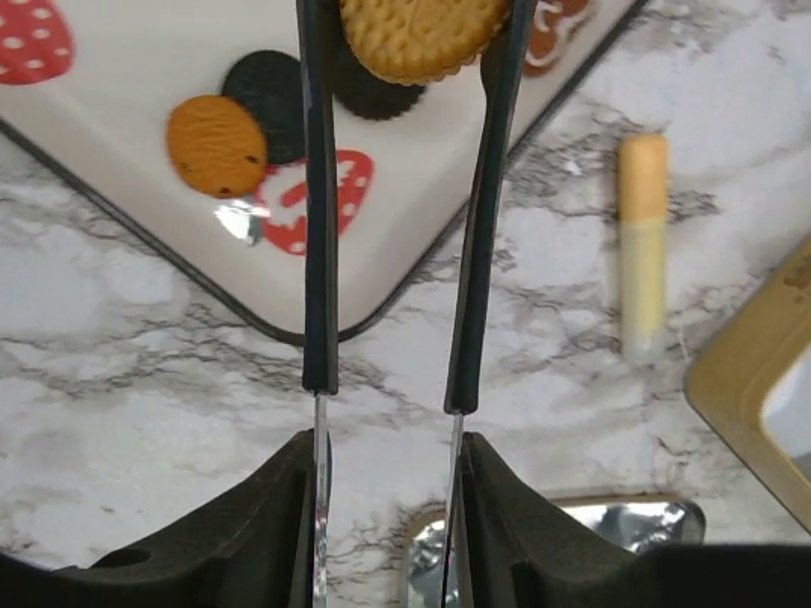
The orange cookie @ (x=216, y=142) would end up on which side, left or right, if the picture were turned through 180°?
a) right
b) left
a
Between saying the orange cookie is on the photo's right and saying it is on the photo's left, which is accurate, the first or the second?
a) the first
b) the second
b
